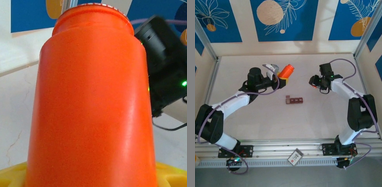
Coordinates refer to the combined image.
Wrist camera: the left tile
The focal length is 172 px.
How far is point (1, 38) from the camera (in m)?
0.511
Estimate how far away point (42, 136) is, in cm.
6.2
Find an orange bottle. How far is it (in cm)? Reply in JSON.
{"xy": [90, 109], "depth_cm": 5.9}
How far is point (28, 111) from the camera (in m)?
0.460
